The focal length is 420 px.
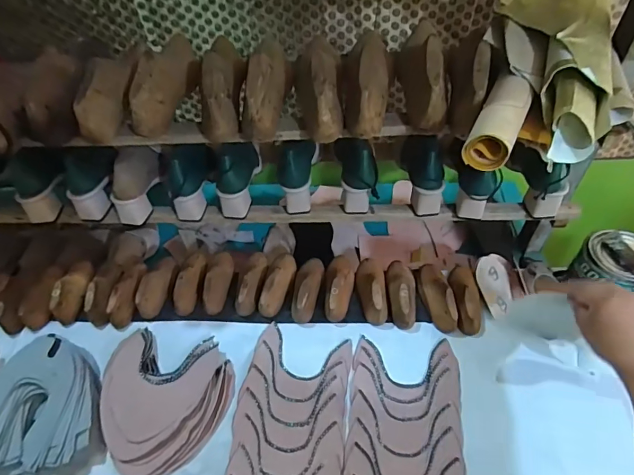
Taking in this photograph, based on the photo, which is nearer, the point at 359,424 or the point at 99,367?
the point at 359,424

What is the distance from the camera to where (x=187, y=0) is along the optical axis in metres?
0.816

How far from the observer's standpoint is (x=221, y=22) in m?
0.844

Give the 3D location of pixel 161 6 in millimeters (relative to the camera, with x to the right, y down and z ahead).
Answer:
(-305, -455, 824)

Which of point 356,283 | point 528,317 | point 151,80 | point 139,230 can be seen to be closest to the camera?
point 151,80

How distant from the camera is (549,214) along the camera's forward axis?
2.395ft

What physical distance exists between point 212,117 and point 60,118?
0.244m

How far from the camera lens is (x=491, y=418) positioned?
0.638m

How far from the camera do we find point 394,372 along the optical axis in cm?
68.7

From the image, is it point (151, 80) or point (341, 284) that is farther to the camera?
point (341, 284)

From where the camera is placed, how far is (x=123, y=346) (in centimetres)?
70.0

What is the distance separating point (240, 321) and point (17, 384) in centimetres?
35.6

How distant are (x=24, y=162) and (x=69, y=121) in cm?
18.0

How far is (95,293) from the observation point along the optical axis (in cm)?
76.2

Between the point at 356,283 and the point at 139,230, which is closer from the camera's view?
the point at 356,283

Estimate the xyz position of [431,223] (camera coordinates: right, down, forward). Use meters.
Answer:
(0.292, -0.036, 1.066)

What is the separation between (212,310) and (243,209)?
0.193 meters

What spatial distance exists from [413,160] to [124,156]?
503mm

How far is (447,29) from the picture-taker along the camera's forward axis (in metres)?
0.836

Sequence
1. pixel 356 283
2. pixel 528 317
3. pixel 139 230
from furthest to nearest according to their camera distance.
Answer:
pixel 139 230
pixel 356 283
pixel 528 317

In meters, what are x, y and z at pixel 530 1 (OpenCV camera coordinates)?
(0.307, -0.340, 0.604)

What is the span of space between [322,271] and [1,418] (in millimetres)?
558

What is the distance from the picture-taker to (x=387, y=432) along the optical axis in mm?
628
